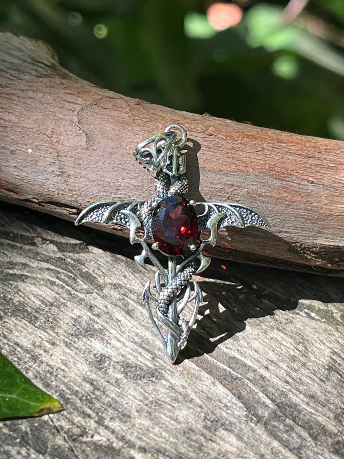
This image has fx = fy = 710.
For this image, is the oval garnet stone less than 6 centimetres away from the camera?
No

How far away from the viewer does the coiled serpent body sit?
12.9 centimetres

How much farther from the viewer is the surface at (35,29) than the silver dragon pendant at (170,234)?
6.5 centimetres

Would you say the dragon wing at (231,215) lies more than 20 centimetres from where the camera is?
No

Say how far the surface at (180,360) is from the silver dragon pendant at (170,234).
2.2 centimetres

